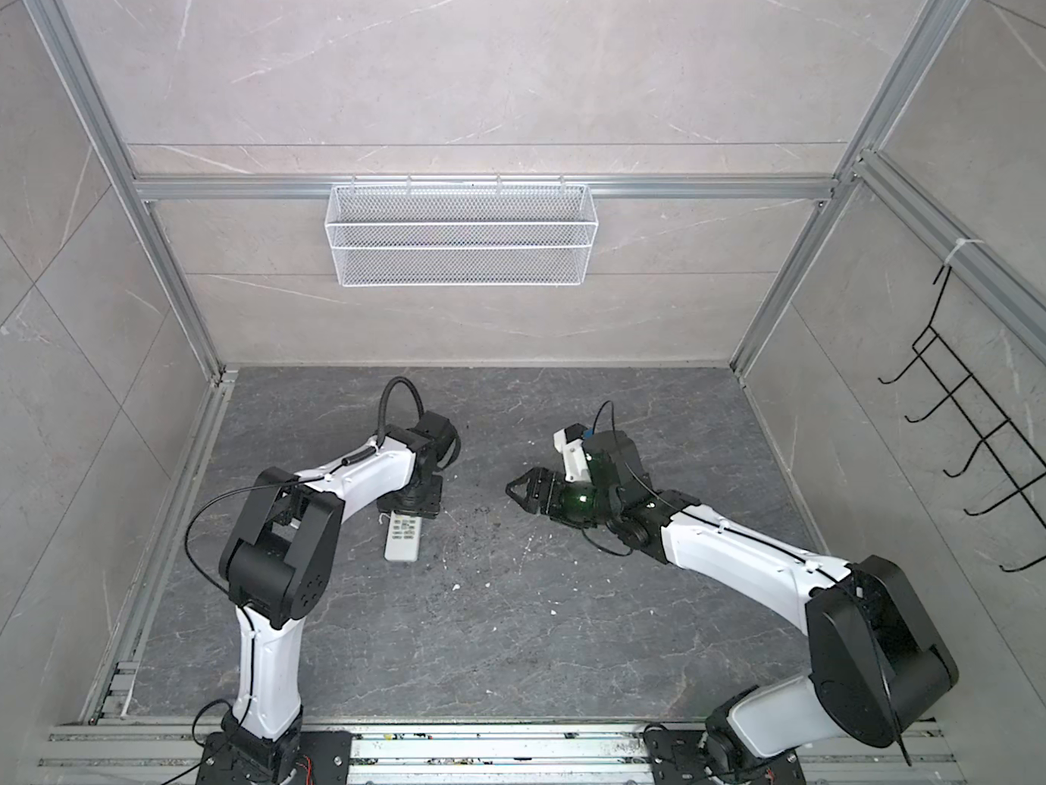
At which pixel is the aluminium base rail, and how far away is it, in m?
(508, 761), 0.768 m
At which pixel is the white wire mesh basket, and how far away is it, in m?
(382, 243), 0.896 m
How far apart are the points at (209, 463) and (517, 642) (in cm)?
66.6
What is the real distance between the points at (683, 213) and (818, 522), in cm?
62.9
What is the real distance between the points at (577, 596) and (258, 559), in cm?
55.8
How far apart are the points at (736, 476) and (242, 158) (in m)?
1.049
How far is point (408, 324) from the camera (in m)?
1.179
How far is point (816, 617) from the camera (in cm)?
44.9
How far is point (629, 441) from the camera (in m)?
0.688
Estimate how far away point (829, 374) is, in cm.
100.3
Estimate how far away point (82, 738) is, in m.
0.782
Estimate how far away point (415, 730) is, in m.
0.784
